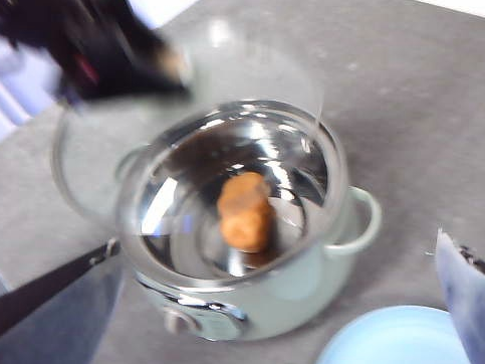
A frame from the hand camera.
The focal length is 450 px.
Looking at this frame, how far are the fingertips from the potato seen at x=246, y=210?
~33.9 centimetres

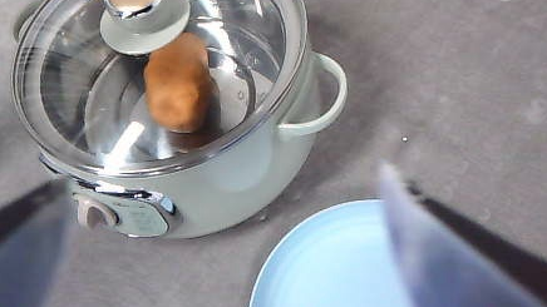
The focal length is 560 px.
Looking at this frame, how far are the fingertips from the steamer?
~26.0 centimetres

